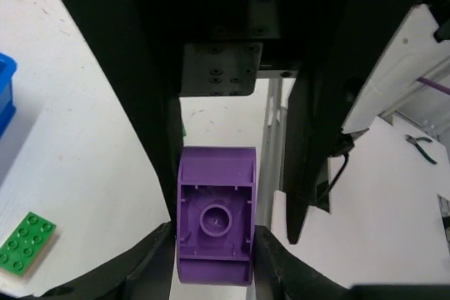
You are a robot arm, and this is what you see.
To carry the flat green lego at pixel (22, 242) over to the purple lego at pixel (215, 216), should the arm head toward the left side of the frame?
No.
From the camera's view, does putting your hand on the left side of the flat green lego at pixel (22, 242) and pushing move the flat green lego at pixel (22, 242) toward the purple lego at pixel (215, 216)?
Yes.
